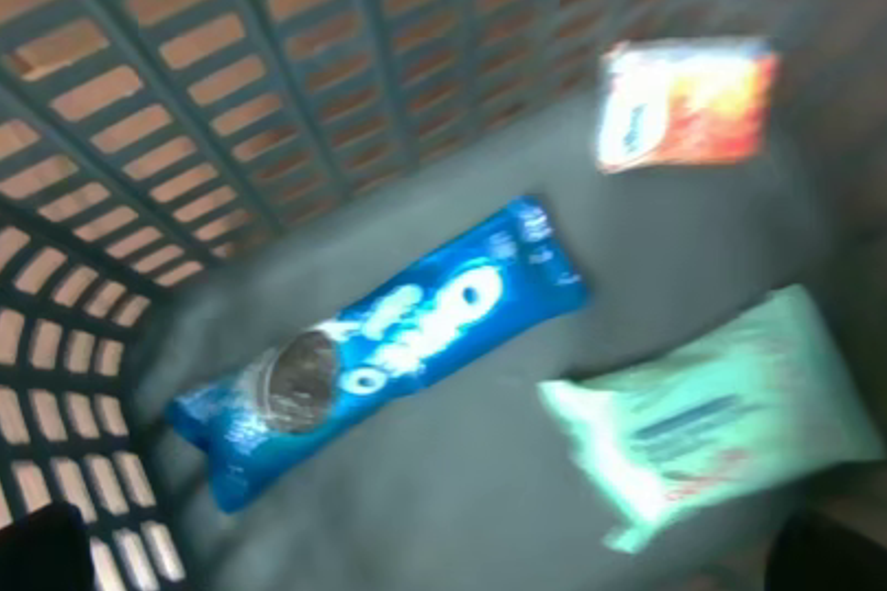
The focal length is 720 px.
The real-world width of the orange sachet @ (x=688, y=104) is close to 3.2in.
The z-distance from the camera to the mint-green packet @ (x=708, y=436) is 12.5in.
As the crow flies, the orange sachet @ (x=688, y=104) to the Oreo pack @ (x=376, y=346) is 7.5in.
Looking through the camera, the Oreo pack @ (x=376, y=346) is about 13.2in away.
